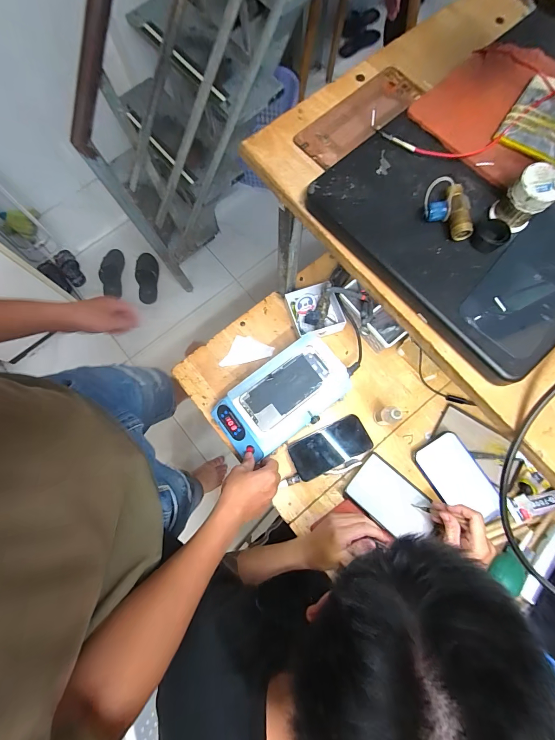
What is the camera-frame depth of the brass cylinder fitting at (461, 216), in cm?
28.4
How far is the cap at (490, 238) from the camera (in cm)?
28.6
